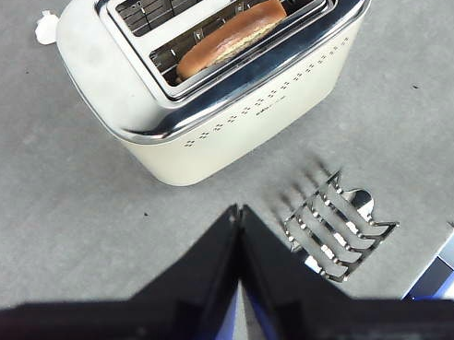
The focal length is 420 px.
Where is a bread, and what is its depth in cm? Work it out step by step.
Pixel: (253, 23)
Edges: (176, 70), (281, 6)
Span in pixels = √((281 − 176)² + (70 − 6)²) = 123 px
Real span ≈ 9.8 cm
Depth = focal length × real span ÷ span in pixels = 420 × 9.8 ÷ 123 = 33.5 cm
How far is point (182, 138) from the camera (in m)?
0.324
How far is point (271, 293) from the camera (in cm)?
8.0
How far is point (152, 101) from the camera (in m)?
0.312
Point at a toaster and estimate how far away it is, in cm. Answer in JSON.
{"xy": [125, 32], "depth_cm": 33.1}
